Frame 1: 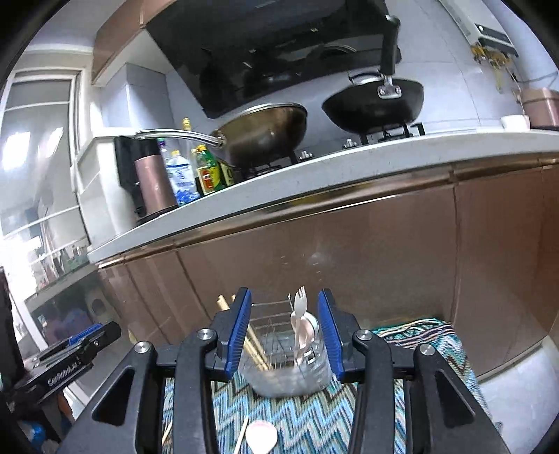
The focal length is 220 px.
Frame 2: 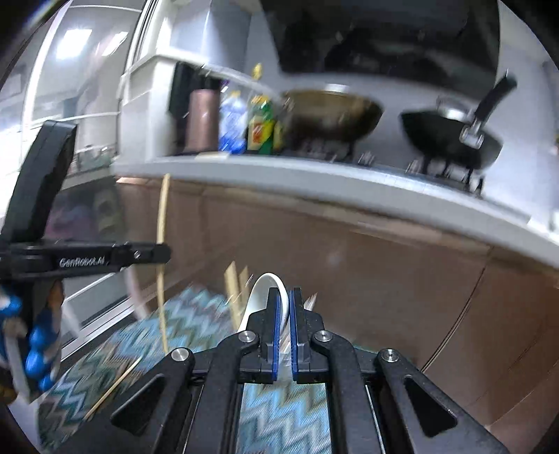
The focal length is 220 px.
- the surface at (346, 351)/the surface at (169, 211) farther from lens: the surface at (169, 211)
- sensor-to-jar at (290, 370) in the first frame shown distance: 262mm
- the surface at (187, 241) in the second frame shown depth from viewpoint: 508mm
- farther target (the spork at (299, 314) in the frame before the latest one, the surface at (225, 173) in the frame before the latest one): the surface at (225, 173) in the frame before the latest one
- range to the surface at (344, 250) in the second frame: 337mm
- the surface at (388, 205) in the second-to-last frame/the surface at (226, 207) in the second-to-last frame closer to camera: the surface at (388, 205) in the second-to-last frame
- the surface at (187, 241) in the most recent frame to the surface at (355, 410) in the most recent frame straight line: 536mm
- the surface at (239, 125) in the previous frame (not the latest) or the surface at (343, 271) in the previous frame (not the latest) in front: the surface at (343, 271) in the previous frame (not the latest)
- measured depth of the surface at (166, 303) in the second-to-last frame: 520mm
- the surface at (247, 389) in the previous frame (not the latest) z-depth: 322mm
